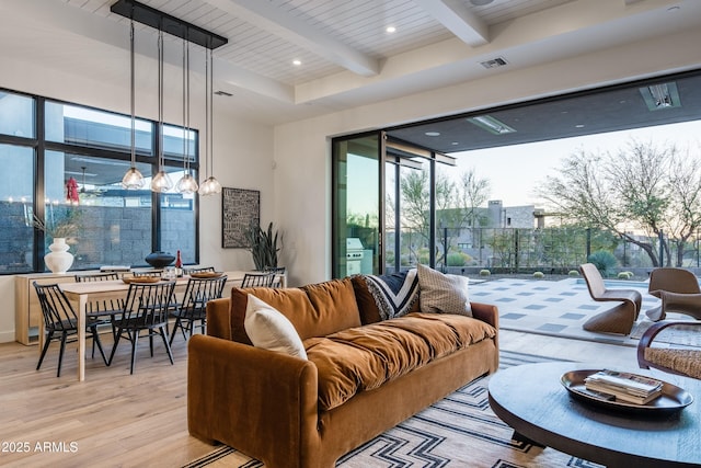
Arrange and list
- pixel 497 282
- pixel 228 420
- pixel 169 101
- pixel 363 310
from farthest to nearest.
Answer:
pixel 497 282 → pixel 169 101 → pixel 363 310 → pixel 228 420

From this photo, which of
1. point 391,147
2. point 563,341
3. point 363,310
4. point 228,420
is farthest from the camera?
point 391,147

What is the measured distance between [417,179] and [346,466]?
641 cm

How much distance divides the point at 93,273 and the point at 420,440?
161 inches

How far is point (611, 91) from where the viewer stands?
4.39 metres

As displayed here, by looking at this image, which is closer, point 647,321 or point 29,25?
point 29,25

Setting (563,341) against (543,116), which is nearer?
(563,341)

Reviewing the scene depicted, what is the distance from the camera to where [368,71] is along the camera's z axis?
16.5 ft

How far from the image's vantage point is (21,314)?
4.60 metres

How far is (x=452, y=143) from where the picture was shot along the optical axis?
7805 millimetres

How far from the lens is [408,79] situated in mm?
5012

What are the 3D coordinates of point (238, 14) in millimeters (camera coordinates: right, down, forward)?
(-932, -1819, 3725)

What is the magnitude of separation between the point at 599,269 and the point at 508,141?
2535 mm

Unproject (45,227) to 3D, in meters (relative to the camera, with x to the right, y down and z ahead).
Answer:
(-3.37, -0.07, 4.96)

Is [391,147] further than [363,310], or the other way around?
[391,147]

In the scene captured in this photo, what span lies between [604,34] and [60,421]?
16.5ft

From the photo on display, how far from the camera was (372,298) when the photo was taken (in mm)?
3449

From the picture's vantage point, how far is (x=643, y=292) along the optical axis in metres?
6.89

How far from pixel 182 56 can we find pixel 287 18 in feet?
4.64

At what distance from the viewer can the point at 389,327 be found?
3.07m

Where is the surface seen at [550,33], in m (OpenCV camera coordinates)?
(1.74, -1.75, 3.91)

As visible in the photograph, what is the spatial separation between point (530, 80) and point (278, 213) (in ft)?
13.5

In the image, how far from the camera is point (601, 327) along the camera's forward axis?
5.02 metres
